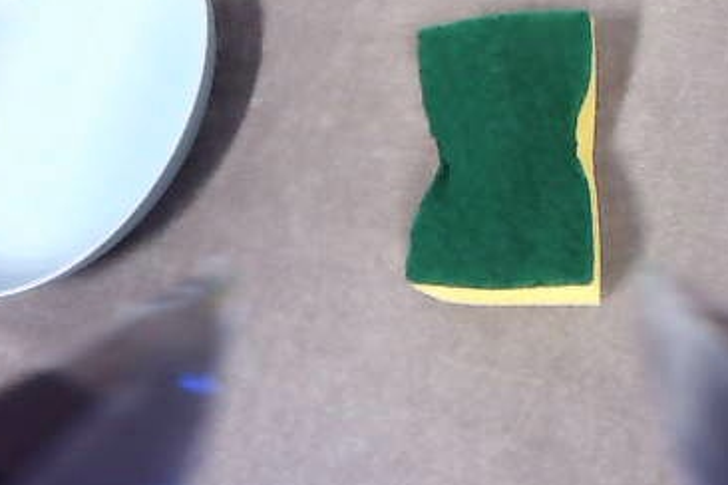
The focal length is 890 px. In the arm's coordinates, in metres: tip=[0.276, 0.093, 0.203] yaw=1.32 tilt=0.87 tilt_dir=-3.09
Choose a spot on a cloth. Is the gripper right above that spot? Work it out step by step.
Cloth: pixel (508, 152)
Going straight down, the gripper lands at: (627, 432)
Error right in the image ~ -0.028 m
Error up in the image ~ 0.088 m
Image right, in the arm's axes = (cos(yaw), sin(yaw)) = (cos(1.32), sin(1.32)) = (0.248, 0.969)
Image up, in the arm's axes = (-sin(yaw), cos(yaw)) = (-0.969, 0.248)
Move = error right * image right + error up * image up = -0.028 * (0.248, 0.969) + 0.088 * (-0.969, 0.248) = (-0.092, -0.005) m
Goal = tip + move = (0.276, 0.093) + (-0.092, -0.005) = (0.184, 0.088) m
Distance to move = sqrt((-0.092)**2 + (-0.005)**2) = 0.092 m
Lined up (within 0.02 m)? 0.092 >= 0.02, so no
